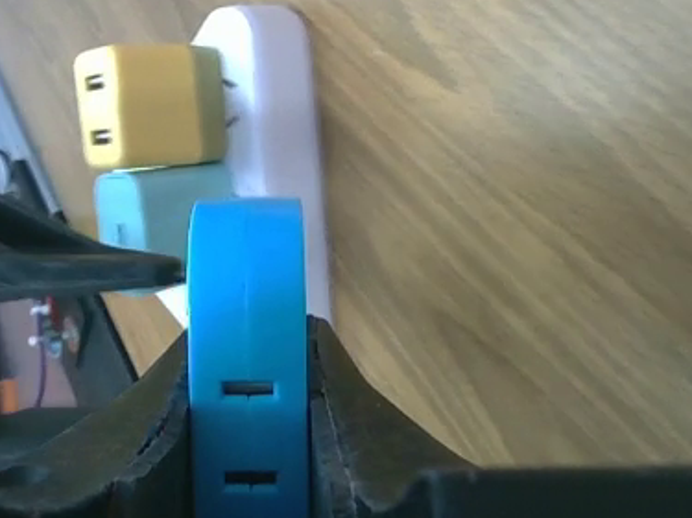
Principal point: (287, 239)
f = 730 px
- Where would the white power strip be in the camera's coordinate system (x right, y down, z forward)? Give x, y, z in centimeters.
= -0.9, -6.8, 25.1
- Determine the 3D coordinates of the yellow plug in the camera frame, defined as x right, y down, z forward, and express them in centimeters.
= -4.5, -4.7, 23.9
